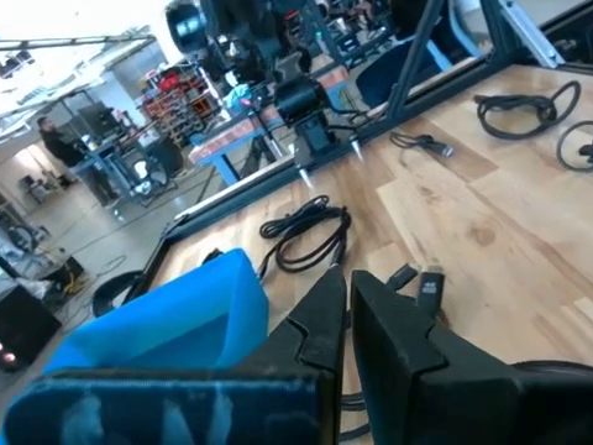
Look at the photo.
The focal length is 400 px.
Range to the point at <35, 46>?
about 4.37 m
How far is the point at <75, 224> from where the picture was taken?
about 4.80 m
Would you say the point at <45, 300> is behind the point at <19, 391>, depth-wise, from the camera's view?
yes
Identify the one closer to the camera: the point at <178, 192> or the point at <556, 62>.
the point at <556, 62>
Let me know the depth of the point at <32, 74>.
about 4.45 m
